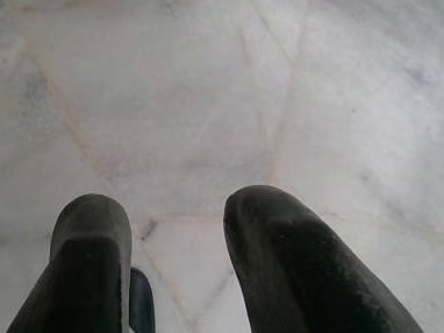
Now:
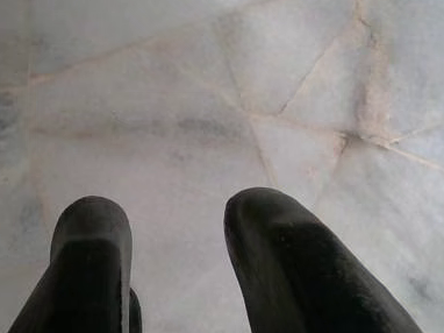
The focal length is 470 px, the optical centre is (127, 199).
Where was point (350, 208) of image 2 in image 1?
[337, 18]
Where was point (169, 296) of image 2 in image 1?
[185, 135]
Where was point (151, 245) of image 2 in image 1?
[158, 91]
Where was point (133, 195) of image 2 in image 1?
[130, 49]
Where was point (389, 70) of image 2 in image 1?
out of view
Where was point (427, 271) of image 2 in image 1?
[421, 61]
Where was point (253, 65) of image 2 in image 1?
out of view
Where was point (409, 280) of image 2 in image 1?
[407, 72]
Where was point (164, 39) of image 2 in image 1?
out of view
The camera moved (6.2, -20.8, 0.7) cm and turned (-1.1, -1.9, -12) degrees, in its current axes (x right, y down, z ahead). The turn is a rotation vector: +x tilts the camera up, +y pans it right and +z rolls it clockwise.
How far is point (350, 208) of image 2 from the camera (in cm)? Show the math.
Same point in image 1: (337, 18)
Lens distortion: small
With the camera's turn undone = (337, 18) rotated by (1.1, 1.9, 12) degrees = (392, 55)
Disparity in y = 55 − 208 = -153 px
Pixels from centre = 55 − 199 = -144 px
Depth = (focal length × move down − pixels from centre × move ahead) ÷ disparity = (470 × (-20.8) − (-144) × 0.7) ÷ (-153) = (-9776 − (-100.8)) ÷ (-153) = -9675.2 ÷ (-153) = 63.2 cm
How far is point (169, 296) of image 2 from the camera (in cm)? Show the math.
Same point in image 1: (185, 135)
Lens distortion: small
With the camera's turn undone = (185, 135) rotated by (1.1, 1.9, 12) degrees = (214, 141)
Disparity in y = 141 − 296 = -155 px
Pixels from centre = 141 − 199 = -58 px
Depth = (focal length × move down − pixels from centre × move ahead) ÷ disparity = (470 × (-20.8) − (-58) × 0.7) ÷ (-155) = (-9776 − (-40.6)) ÷ (-155) = -9735.4 ÷ (-155) = 62.8 cm
